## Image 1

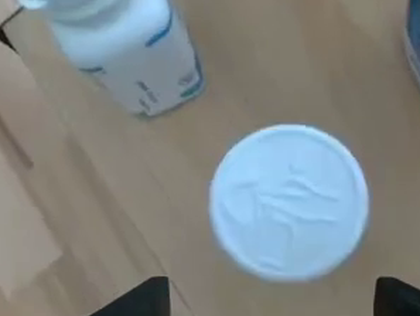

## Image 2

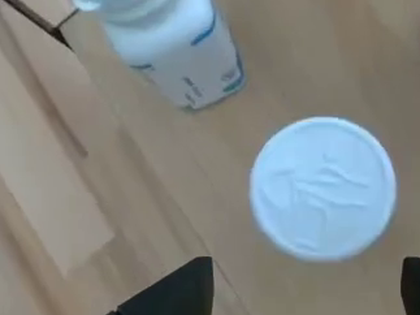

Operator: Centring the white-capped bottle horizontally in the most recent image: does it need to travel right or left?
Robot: left
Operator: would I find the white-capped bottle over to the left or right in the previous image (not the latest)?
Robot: right
